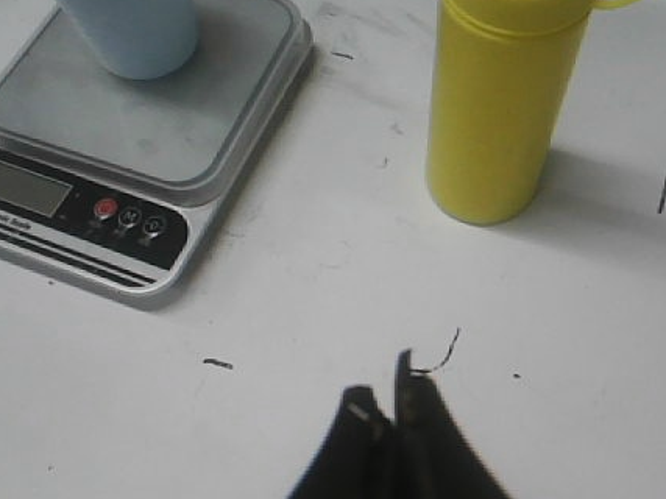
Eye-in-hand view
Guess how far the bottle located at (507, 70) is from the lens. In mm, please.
Around 308 mm

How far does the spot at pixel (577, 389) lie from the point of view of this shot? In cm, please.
Around 37.2 cm

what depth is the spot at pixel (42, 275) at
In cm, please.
Around 41.6 cm

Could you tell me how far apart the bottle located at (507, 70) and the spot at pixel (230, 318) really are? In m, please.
Around 0.187 m

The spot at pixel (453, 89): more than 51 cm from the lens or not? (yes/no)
No

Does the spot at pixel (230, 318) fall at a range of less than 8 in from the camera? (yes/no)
No

